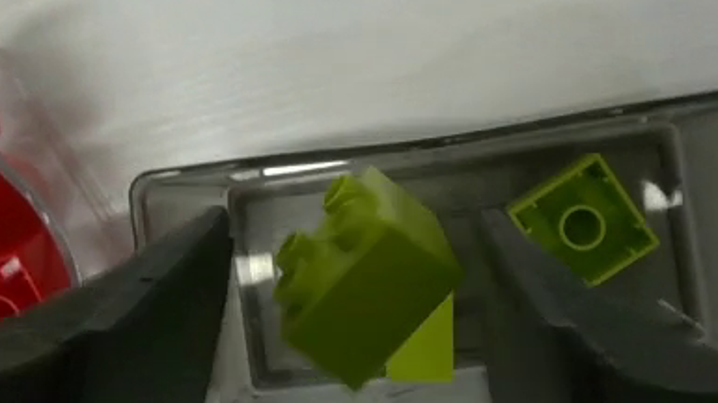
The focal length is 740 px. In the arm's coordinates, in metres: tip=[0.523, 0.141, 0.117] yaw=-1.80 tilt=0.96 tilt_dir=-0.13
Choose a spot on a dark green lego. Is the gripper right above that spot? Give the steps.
Dark green lego: pixel (579, 213)
Spot straight below the gripper: (403, 214)
Gap right in the image ≈ 0.055 m
Gap up in the image ≈ 0.002 m
Image right, in the arm's axes = (cos(yaw), sin(yaw)) = (cos(-1.80), sin(-1.80)) = (-0.227, -0.974)
Image up, in the arm's axes = (-sin(yaw), cos(yaw)) = (0.974, -0.227)
Move = gap right × image right + gap up × image up = 0.055 × (-0.227, -0.974) + 0.002 × (0.974, -0.227) = (-0.011, -0.054) m
Target = tip + move = (0.523, 0.141) + (-0.011, -0.054) = (0.512, 0.087) m
Length of the move = √((-0.011)² + (-0.054)²) = 0.055 m
Lined up (within 0.02 m)? 0.055 ≥ 0.02, so no
